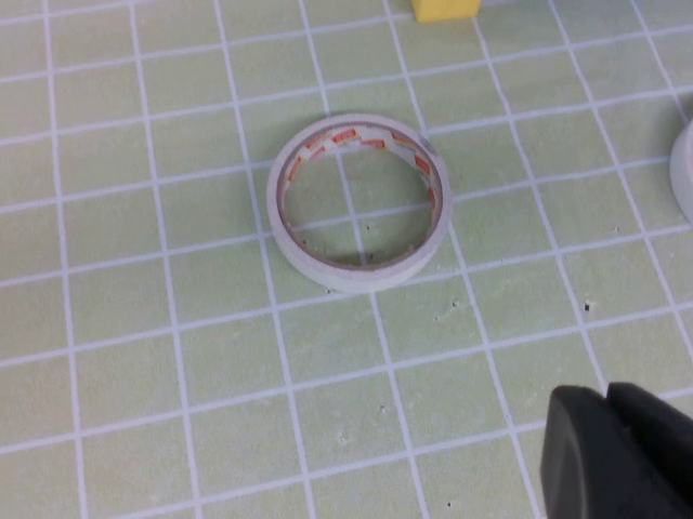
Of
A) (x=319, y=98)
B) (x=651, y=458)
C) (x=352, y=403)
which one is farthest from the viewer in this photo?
(x=319, y=98)

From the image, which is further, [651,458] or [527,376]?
[527,376]

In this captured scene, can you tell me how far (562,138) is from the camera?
1.325ft

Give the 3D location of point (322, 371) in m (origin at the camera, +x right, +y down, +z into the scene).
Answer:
(-0.014, 0.053, 0.339)

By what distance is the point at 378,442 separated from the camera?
0.33 metres

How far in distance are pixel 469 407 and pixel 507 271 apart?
0.08 meters

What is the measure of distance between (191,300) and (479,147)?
0.631 feet

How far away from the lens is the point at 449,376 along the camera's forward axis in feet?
1.12

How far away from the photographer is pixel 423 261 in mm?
352

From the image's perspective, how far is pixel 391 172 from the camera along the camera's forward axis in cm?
38.9

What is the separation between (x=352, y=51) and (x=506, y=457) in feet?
0.87

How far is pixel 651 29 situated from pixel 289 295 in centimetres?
30.4

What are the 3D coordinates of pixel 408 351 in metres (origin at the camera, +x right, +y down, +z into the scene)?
(0.031, 0.043, 0.345)

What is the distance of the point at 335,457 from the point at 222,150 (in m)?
0.19

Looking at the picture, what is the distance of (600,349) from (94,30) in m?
0.36

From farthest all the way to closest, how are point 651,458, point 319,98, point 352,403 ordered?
point 319,98 → point 352,403 → point 651,458

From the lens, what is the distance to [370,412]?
1.088ft

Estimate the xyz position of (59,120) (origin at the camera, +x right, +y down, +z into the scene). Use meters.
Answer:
(-0.172, -0.089, 0.394)

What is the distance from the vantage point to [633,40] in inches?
17.22

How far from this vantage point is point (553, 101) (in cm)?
41.5

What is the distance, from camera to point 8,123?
1.284ft

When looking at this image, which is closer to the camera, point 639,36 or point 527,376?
point 527,376
